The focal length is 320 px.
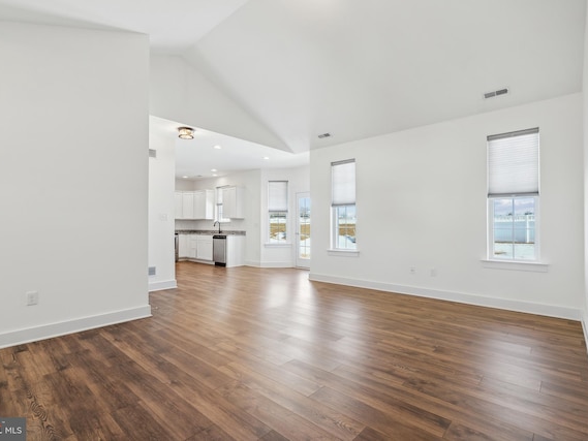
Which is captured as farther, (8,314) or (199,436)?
(8,314)

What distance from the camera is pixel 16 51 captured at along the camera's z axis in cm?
295

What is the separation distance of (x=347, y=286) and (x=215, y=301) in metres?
2.44

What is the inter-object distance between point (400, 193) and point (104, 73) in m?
4.44

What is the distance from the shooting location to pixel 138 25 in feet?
11.7

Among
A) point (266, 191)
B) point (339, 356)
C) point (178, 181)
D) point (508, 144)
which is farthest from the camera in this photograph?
point (178, 181)

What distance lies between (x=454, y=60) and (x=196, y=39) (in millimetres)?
3323

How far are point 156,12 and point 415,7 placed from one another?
108 inches

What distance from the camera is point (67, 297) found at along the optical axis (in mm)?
3201

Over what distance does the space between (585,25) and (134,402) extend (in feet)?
15.9

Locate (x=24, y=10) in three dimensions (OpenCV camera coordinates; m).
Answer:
(-2.49, -1.93, 2.85)

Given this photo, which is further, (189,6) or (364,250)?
(364,250)

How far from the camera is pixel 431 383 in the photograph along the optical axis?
7.32ft

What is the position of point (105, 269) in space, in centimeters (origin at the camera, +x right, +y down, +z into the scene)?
(-208, 54, 344)

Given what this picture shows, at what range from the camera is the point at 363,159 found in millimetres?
5789

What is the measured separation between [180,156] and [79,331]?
458 centimetres

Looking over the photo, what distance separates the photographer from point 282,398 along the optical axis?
202cm

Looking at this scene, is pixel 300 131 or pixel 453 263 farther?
pixel 300 131

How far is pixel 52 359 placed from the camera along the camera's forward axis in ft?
8.39

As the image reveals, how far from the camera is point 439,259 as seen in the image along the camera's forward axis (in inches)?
191

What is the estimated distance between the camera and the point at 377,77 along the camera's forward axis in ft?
14.1

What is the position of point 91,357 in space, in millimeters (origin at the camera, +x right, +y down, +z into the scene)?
(-1693, 1147, 2598)

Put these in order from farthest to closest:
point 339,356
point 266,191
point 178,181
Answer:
point 178,181 → point 266,191 → point 339,356
